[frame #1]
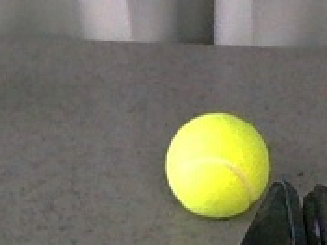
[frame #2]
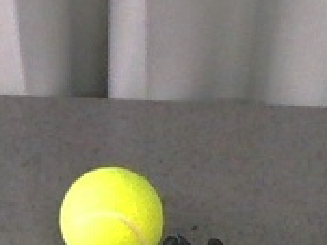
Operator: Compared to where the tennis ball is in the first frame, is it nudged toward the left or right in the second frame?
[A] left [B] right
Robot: [A] left
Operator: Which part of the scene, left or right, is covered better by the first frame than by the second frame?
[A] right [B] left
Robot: [B] left
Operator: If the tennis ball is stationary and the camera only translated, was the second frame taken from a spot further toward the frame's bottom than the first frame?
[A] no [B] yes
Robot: [A] no
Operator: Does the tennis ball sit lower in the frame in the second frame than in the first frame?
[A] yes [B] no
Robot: [A] yes
